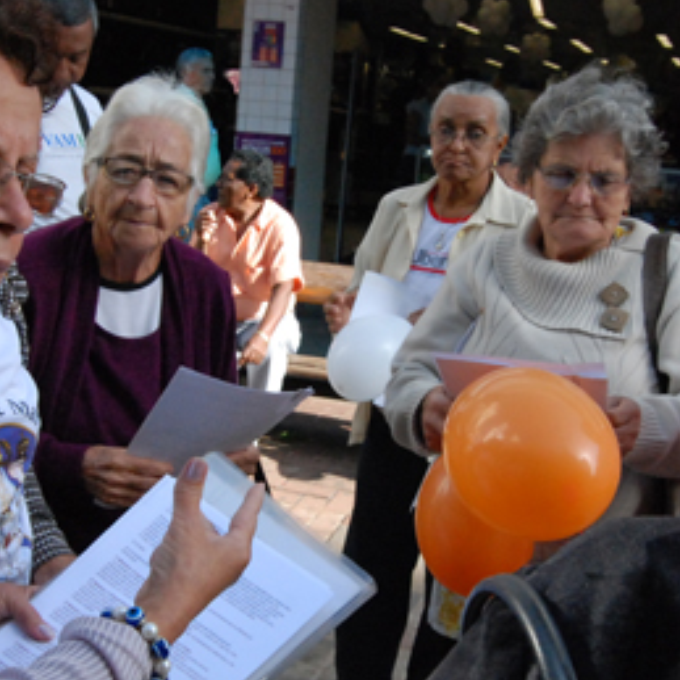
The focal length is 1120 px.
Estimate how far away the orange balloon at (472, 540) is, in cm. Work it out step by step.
Endpoints: (428, 470), (527, 563)
Real size ≈ 28.9 cm
Apparent size = √((527 - 428)² + (563 - 470)²) = 136 px
Depth = focal length × real size / apparent size = 1120 × 28.9 / 136 = 238.0 cm
